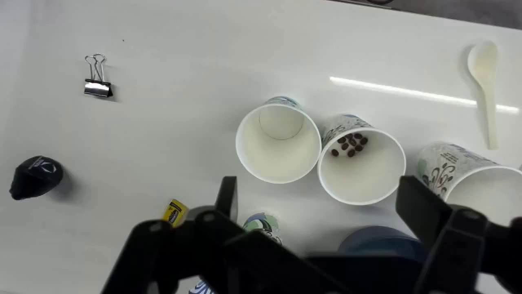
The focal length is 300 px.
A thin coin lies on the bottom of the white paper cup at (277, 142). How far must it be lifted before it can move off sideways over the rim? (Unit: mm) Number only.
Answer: 108
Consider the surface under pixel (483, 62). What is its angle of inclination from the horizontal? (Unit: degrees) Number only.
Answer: 3
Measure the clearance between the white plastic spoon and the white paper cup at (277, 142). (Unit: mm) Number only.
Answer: 195
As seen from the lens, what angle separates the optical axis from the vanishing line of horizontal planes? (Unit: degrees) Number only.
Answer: 67
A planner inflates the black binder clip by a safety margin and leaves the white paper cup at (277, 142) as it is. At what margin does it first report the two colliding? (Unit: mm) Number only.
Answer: 194
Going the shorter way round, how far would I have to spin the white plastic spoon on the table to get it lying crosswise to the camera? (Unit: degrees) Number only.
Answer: 75
